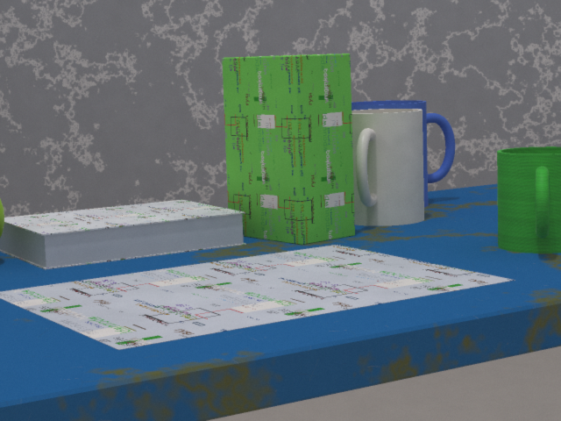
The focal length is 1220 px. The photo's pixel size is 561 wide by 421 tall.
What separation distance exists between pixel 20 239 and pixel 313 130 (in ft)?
0.838

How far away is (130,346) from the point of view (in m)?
0.680

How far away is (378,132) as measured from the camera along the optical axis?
1093 millimetres

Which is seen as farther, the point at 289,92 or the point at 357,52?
the point at 357,52

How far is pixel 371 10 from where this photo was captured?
175.78 inches

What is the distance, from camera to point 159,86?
467.4cm

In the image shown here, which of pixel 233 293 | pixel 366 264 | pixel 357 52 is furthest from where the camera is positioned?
pixel 357 52

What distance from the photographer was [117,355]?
25.98 inches

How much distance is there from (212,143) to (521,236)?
3.760m

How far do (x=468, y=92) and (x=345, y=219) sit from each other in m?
3.474

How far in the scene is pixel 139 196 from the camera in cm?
475.2

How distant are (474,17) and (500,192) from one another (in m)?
3.541

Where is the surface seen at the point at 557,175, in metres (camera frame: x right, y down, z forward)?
(0.210, -0.026, 0.924)

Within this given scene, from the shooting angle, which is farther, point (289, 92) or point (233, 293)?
point (289, 92)

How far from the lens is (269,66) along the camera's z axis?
1.016 meters

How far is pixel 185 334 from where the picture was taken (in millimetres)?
703

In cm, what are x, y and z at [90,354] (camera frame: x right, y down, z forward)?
(-10.3, 7.9, 66.4)
